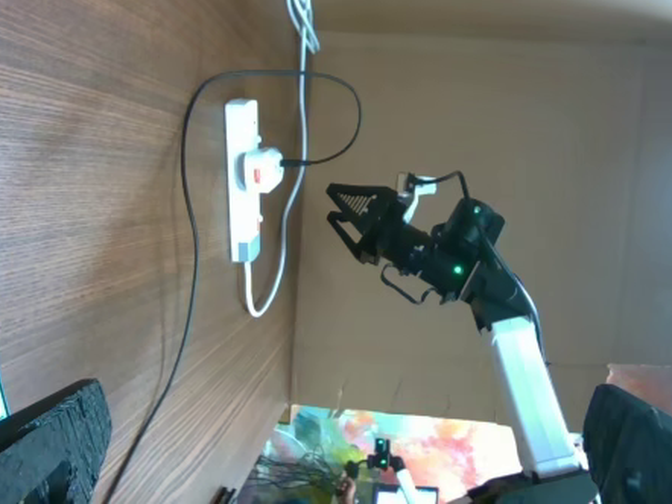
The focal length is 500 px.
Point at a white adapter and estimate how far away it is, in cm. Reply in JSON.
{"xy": [254, 170], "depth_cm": 58.5}
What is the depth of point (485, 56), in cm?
93.1
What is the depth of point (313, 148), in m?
0.99
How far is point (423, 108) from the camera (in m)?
0.96
